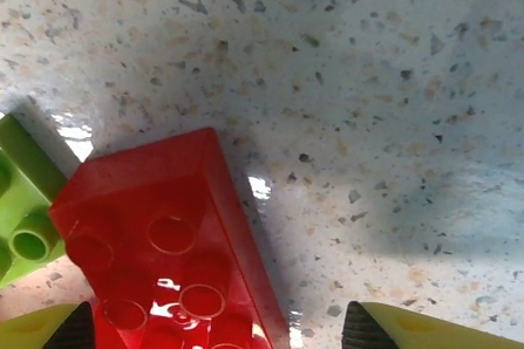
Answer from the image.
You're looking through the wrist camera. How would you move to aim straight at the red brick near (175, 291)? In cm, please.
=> Left by 0.9 centimeters, up by 0.8 centimeters
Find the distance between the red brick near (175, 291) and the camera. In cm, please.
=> 9.1 centimeters
